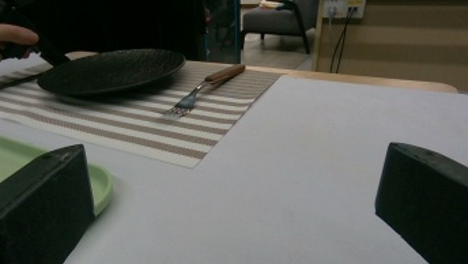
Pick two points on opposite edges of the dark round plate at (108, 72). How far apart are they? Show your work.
Real span ≈ 20.4 cm
Opposite edges: (39, 86), (183, 57)
Apparent span = √((183 − 39)² + (86 − 57)²) = 147 px
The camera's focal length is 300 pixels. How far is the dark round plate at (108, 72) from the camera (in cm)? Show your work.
Distance from the camera = focal length × real span / apparent span = 300 × 20.4 / 147 = 41.6 cm
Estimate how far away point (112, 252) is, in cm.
17.7
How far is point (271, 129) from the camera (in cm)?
29.1
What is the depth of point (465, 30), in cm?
118.5
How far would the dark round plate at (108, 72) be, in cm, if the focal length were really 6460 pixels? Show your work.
Distance from the camera = focal length × real span / apparent span = 6460 × 20.4 / 147 = 896.5 cm
